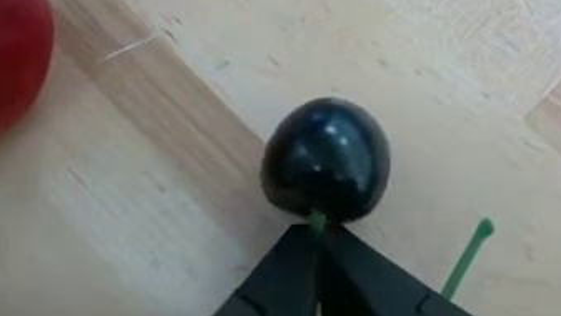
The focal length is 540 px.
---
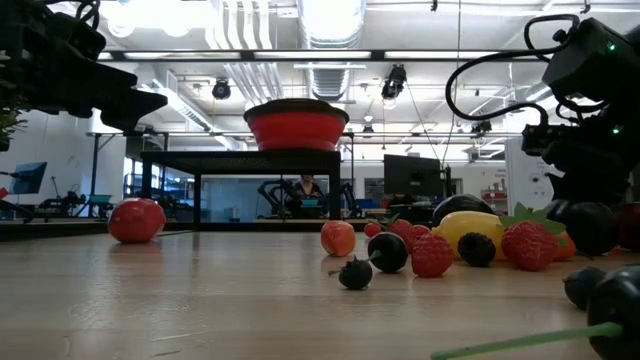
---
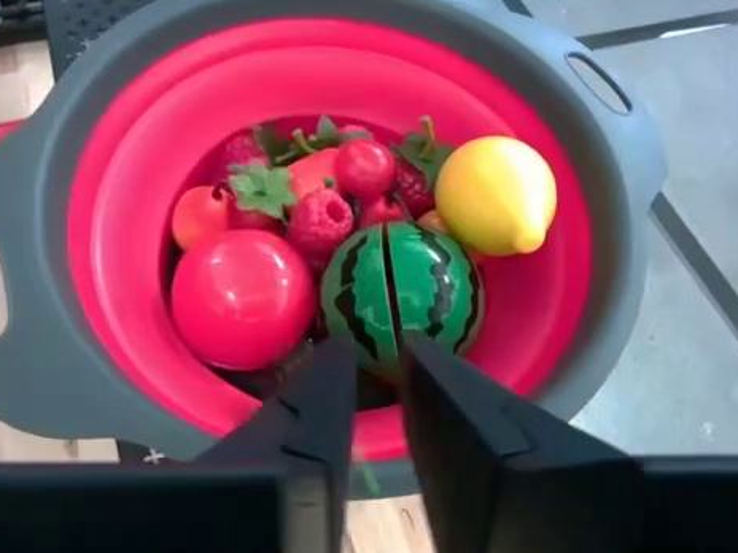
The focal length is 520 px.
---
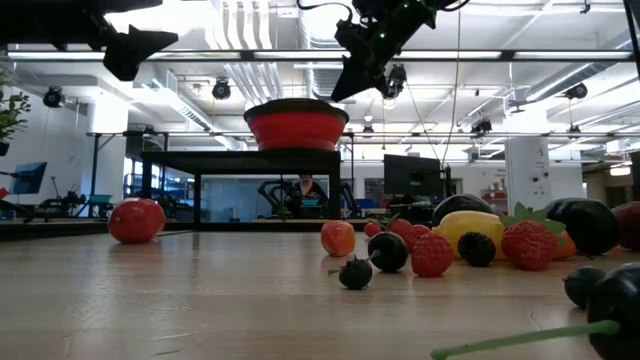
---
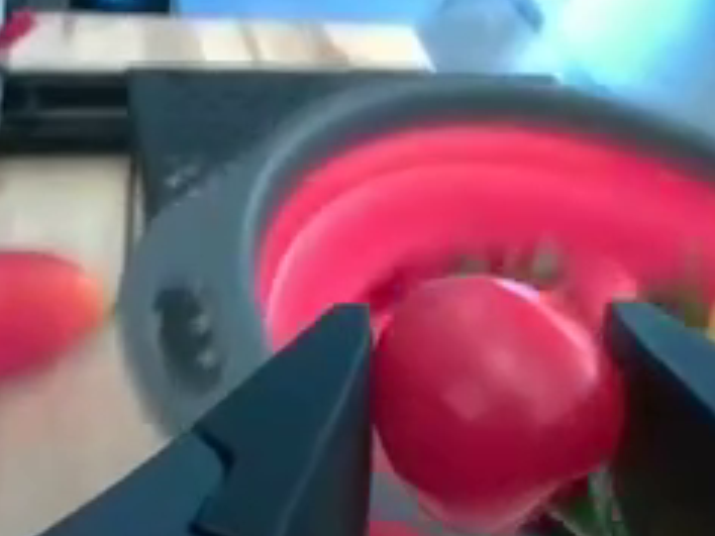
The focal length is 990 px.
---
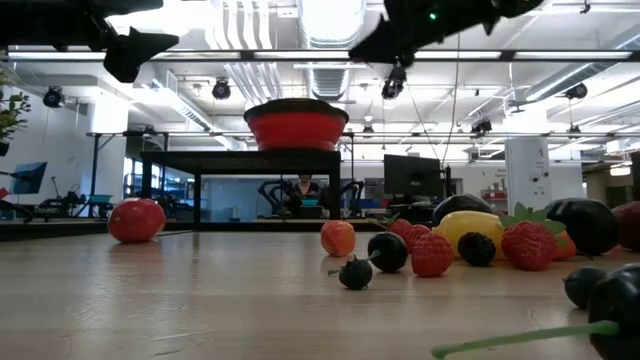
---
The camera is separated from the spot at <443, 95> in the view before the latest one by 31.4 cm.
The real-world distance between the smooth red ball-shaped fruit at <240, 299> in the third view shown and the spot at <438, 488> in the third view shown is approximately 11.5 cm.
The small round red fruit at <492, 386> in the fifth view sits 9.3 cm from the camera.
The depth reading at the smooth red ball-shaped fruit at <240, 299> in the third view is 17.8 cm.
